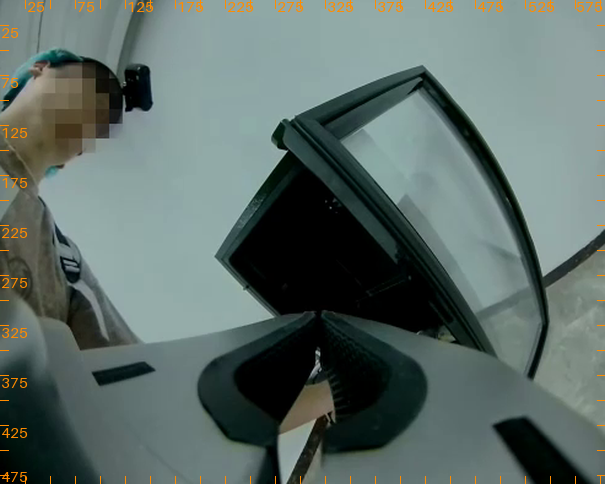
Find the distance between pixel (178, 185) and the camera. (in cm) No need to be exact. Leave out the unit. 97
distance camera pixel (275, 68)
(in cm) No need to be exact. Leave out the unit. 50
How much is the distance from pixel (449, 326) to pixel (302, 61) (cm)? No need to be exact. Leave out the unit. 80
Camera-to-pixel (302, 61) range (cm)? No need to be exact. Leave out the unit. 45
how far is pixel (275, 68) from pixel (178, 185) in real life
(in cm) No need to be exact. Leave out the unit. 85
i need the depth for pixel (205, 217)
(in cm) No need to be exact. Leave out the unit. 99
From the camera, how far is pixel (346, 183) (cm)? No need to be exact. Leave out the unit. 17
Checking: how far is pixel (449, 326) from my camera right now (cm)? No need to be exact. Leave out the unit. 21
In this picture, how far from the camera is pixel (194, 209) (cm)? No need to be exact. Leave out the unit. 100
